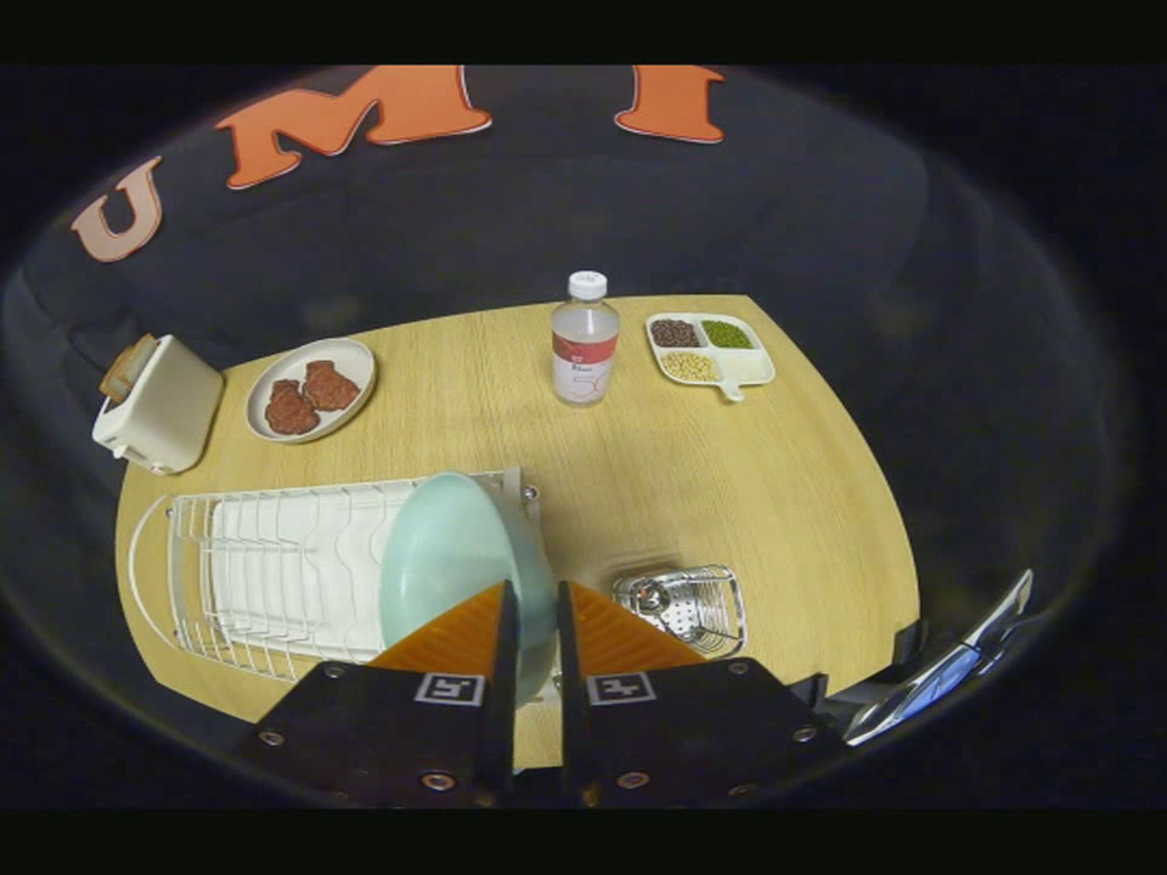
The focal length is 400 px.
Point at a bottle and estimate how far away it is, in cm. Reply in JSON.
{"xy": [587, 323], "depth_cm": 31.0}
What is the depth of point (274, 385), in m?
0.454
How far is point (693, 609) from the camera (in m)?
0.312
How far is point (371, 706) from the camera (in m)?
0.063
